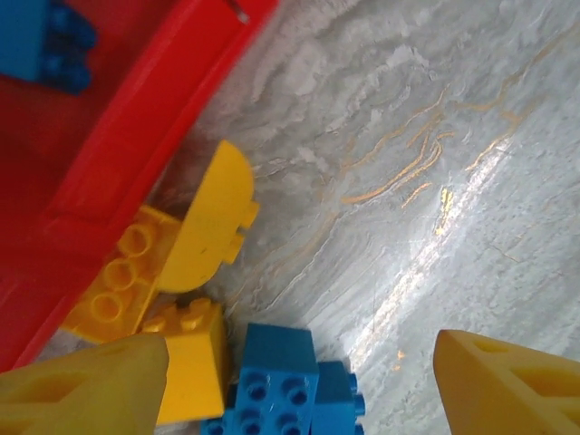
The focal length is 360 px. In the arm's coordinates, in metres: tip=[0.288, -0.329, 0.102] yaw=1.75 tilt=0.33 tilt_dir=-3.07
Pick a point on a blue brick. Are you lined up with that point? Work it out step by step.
Blue brick: pixel (278, 375)
Where the gripper would land: (293, 271)
Gap right in the picture: about -0.007 m
Gap up in the picture: about -0.033 m
Picture right, in the arm's axes = (cos(yaw), sin(yaw)) = (cos(1.75), sin(1.75)) = (-0.178, 0.984)
Picture up, in the arm's axes = (-sin(yaw), cos(yaw)) = (-0.984, -0.178)
Move = gap right * picture right + gap up * picture up = -0.007 * (-0.178, 0.984) + (-0.033) * (-0.984, -0.178) = (0.034, -0.001) m
Target = tip + move = (0.288, -0.329) + (0.034, -0.001) = (0.322, -0.330) m
Distance to move = sqrt(0.034^2 + (-0.001)^2) = 0.034 m
Lined up (within 0.02 m)? 0.034 >= 0.02, so no
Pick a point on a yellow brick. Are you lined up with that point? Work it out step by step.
Yellow brick: pixel (192, 330)
Where the gripper would land: (293, 271)
Gap right in the picture: about -0.043 m
Gap up in the picture: about -0.017 m
Picture right, in the arm's axes = (cos(yaw), sin(yaw)) = (cos(1.75), sin(1.75)) = (-0.178, 0.984)
Picture up, in the arm's axes = (-sin(yaw), cos(yaw)) = (-0.984, -0.178)
Move = gap right * picture right + gap up * picture up = -0.043 * (-0.178, 0.984) + (-0.017) * (-0.984, -0.178) = (0.024, -0.039) m
Target = tip + move = (0.288, -0.329) + (0.024, -0.039) = (0.312, -0.368) m
Distance to move = sqrt(0.024^2 + (-0.039)^2) = 0.046 m
Lined up (within 0.02 m)? 0.046 >= 0.02, so no
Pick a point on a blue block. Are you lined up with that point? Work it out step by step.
Blue block: pixel (339, 405)
Where the gripper would land: (293, 271)
Gap right in the picture: about 0.018 m
Gap up in the picture: about -0.052 m
Picture right, in the arm's axes = (cos(yaw), sin(yaw)) = (cos(1.75), sin(1.75)) = (-0.178, 0.984)
Picture up, in the arm's axes = (-sin(yaw), cos(yaw)) = (-0.984, -0.178)
Move = gap right * picture right + gap up * picture up = 0.018 * (-0.178, 0.984) + (-0.052) * (-0.984, -0.178) = (0.048, 0.027) m
Target = tip + move = (0.288, -0.329) + (0.048, 0.027) = (0.336, -0.302) m
Distance to move = sqrt(0.048^2 + 0.027^2) = 0.055 m
Lined up (within 0.02 m)? 0.055 >= 0.02, so no
